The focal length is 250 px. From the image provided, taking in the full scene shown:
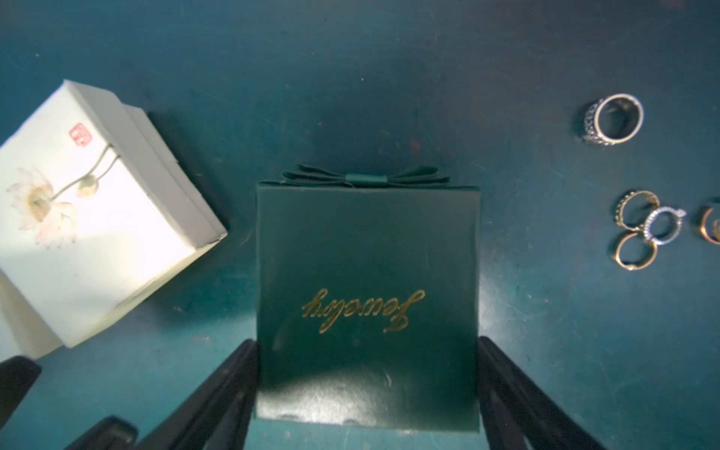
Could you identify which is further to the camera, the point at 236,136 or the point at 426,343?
the point at 236,136

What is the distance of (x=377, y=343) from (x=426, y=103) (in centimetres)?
11.3

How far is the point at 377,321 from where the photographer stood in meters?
0.09

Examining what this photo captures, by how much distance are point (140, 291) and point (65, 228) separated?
0.04 meters

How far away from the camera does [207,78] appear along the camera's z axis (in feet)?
0.47

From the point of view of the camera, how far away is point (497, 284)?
5.66 inches

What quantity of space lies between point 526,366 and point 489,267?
0.06m

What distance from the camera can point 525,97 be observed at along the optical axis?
0.432ft

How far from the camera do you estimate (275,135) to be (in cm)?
14.5

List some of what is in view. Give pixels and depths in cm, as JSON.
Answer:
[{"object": "lid", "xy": [366, 272], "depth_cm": 9.1}]

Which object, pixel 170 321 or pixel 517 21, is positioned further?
pixel 170 321

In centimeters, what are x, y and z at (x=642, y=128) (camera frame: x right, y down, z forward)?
(14.5, -4.3, 12.9)

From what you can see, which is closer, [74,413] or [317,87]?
[317,87]

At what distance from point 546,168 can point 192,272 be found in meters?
0.21

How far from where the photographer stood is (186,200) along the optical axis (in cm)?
13.5

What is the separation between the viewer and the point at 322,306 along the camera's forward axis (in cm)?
9.0

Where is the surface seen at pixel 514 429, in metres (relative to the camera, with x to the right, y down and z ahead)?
(0.047, 0.060, 0.076)

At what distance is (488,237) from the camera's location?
0.464 ft
